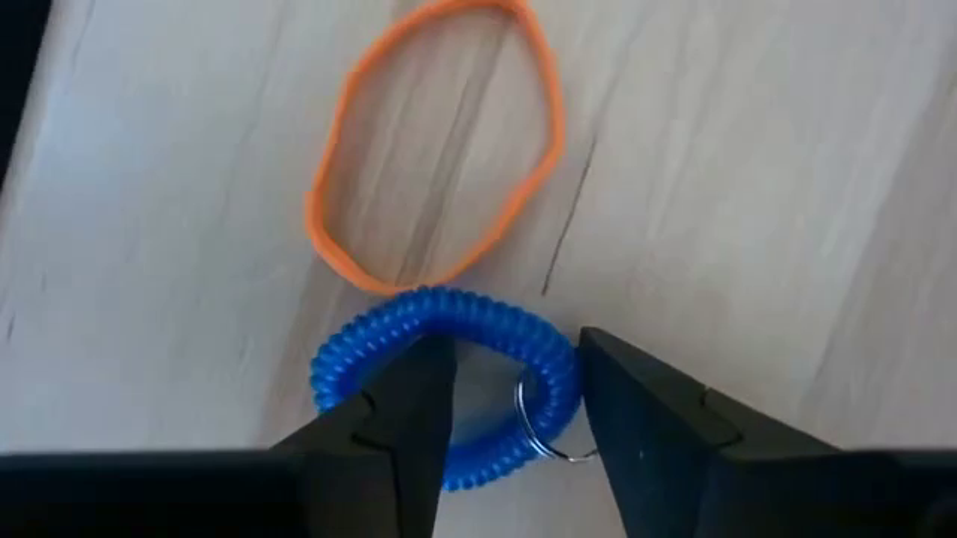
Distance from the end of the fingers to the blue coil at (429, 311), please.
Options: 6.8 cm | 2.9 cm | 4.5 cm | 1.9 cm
2.9 cm
